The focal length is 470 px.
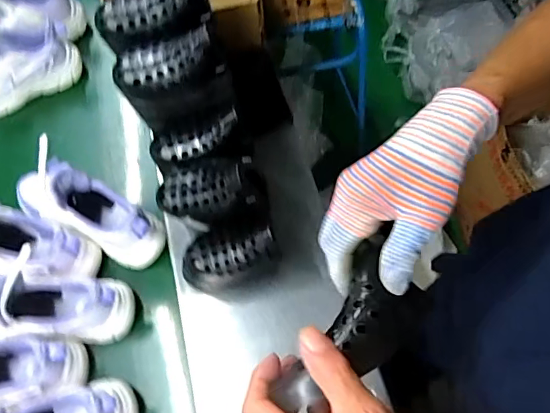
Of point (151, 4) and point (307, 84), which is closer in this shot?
point (151, 4)

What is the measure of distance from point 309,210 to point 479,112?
0.382m

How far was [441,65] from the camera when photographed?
4.826 ft

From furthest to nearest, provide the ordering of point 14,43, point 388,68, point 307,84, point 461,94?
point 388,68, point 307,84, point 14,43, point 461,94

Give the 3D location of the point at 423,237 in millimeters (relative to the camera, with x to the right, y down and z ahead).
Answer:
(103, 22, 328)

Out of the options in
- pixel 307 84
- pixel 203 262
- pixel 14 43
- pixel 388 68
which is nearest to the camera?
pixel 203 262

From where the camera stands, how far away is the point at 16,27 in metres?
0.840

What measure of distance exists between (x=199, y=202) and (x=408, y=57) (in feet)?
4.231

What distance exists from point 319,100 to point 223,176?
37.95 inches

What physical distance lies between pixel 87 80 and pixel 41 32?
11.6cm

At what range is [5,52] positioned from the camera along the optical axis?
0.809m

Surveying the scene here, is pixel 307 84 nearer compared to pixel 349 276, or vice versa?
pixel 349 276

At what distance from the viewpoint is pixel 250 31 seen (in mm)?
851

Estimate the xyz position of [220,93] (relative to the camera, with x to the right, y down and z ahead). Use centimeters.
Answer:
(-7.6, -15.5, 64.8)

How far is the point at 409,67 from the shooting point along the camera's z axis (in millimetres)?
1624

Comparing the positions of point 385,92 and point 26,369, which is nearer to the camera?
point 26,369

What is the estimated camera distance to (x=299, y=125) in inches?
56.47

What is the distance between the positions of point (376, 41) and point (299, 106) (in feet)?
2.327

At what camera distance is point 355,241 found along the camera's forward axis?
0.346 m

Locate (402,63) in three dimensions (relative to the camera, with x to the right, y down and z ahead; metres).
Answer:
(0.450, -0.503, 1.657)

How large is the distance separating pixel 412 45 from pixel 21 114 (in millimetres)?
1282

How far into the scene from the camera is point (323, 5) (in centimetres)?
113.0

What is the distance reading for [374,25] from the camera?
6.445 ft
